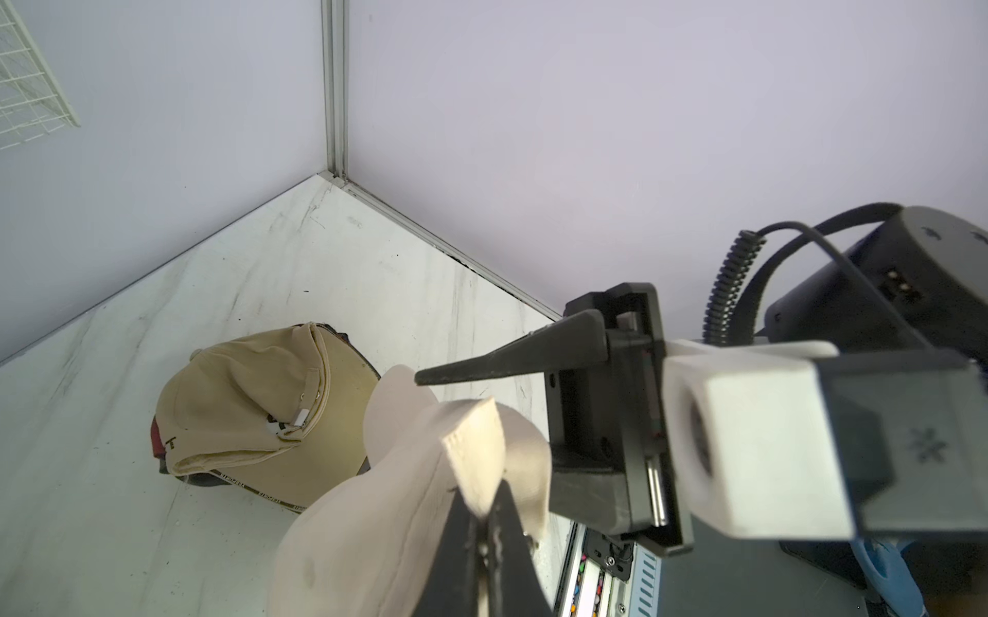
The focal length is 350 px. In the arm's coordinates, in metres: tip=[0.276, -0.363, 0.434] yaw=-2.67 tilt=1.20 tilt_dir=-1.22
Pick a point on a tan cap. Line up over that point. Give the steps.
Tan cap: pixel (259, 416)
Spot straight below the gripper: (377, 593)
Error right in the image ≈ -0.172 m
Error up in the image ≈ 0.151 m
Image right, in the arm's axes = (cos(yaw), sin(yaw)) = (cos(-2.67), sin(-2.67)) = (-0.891, -0.454)
Image up, in the arm's axes = (-sin(yaw), cos(yaw)) = (0.454, -0.891)
Move = error right × image right + error up × image up = -0.172 × (-0.891, -0.454) + 0.151 × (0.454, -0.891) = (0.222, -0.056) m
Goal = tip + move = (0.276, -0.363) + (0.222, -0.056) = (0.498, -0.419) m
Distance to move = √(0.222² + (-0.056)²) = 0.229 m
Lined up before the move (within 0.02 m)? 0.229 ≥ 0.02, so no
